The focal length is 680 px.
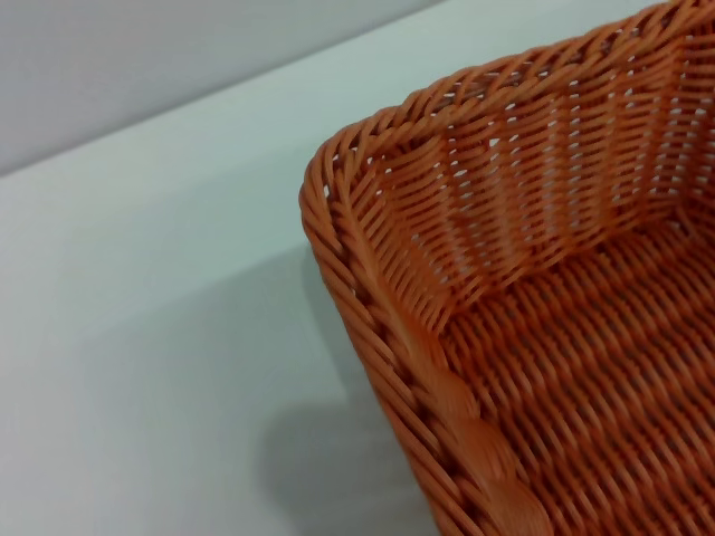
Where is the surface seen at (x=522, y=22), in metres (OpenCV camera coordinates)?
(0.099, -0.143, 0.396)

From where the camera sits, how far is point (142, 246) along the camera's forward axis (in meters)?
0.336

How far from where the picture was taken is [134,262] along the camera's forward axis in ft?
1.087

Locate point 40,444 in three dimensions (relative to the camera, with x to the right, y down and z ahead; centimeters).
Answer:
(-12.9, 7.3, 28.6)

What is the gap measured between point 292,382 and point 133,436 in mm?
68

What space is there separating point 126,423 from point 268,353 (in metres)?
0.065

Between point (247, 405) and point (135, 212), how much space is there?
0.126m

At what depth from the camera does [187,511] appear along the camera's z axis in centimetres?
26.5

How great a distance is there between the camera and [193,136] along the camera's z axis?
1.223ft

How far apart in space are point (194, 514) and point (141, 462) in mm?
32

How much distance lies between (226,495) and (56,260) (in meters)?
0.151

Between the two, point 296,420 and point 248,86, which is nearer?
point 296,420

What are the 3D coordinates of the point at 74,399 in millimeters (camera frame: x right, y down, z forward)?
(-119, 55, 296)

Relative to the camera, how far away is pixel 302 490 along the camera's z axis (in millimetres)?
264

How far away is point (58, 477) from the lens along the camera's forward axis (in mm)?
278

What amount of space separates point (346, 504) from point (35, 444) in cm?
13.3

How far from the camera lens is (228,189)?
0.350m

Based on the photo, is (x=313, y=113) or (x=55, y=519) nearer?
(x=55, y=519)

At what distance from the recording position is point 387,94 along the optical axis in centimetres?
37.3

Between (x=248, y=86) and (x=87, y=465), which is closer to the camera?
(x=87, y=465)

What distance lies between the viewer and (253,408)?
28.4 centimetres
